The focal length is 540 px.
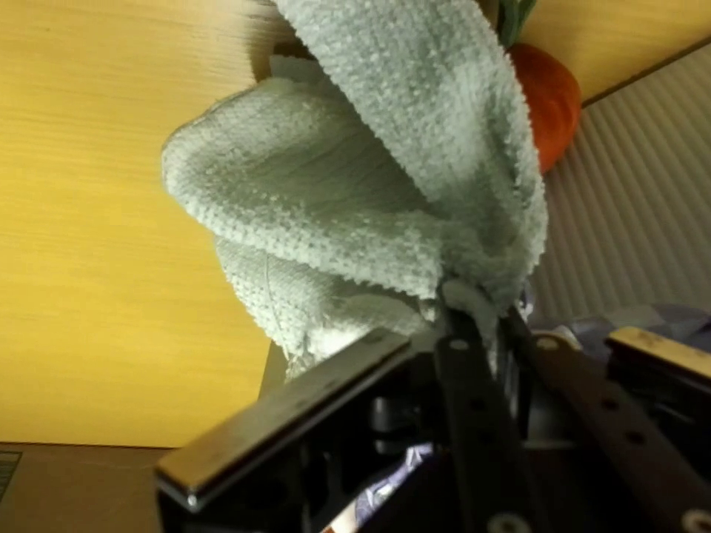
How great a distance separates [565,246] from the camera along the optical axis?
24.7 centimetres

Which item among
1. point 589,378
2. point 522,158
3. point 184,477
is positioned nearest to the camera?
point 184,477

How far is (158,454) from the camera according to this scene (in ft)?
2.309

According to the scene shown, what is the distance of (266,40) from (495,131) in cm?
18.2

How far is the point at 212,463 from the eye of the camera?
88 millimetres

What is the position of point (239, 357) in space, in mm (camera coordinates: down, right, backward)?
(88, -112, -535)

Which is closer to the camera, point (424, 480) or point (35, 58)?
point (424, 480)

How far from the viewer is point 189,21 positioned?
0.949ft

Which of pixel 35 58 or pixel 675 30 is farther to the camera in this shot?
pixel 35 58

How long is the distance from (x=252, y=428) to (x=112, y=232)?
36.0 centimetres

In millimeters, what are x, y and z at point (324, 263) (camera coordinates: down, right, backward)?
(-1, -10, -178)

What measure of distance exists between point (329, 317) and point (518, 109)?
0.286 ft

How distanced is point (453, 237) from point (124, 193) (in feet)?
0.957

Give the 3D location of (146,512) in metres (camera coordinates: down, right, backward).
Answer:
(0.035, -0.030, -0.078)

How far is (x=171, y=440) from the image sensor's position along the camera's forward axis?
0.687m

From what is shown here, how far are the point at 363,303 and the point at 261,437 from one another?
8.8 cm

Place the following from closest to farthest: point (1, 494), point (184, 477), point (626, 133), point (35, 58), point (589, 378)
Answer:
point (184, 477), point (589, 378), point (626, 133), point (35, 58), point (1, 494)

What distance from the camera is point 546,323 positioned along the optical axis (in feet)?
0.738

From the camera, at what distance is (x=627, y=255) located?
0.223 meters

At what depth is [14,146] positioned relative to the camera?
357 millimetres

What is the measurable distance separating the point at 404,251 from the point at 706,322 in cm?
11.1

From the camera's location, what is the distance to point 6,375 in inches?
22.99

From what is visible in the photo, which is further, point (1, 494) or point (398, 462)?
point (1, 494)
